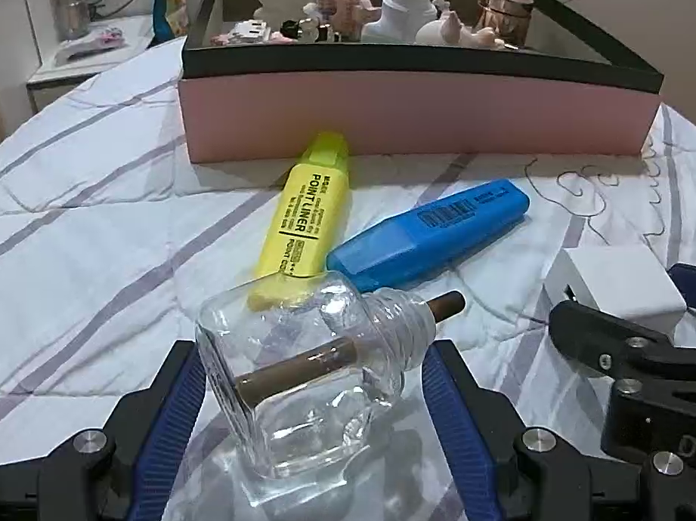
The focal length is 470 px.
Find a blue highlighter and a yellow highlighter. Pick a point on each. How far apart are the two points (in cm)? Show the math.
Blue highlighter: pixel (419, 241), depth ≈ 16.8 cm
Yellow highlighter: pixel (301, 238), depth ≈ 17.0 cm
Difference across the image ≈ 4.3 cm
Depth difference = 17.0 - 16.8 = 0.2 cm
Straight-line distance = √(difference across the image² + depth difference²) = √(4.3² + 0.2²) = 4.3 cm
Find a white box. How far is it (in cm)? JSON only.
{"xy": [624, 282], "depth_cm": 14.4}
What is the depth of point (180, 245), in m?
0.180
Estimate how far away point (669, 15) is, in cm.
123.7
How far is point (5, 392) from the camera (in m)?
0.126
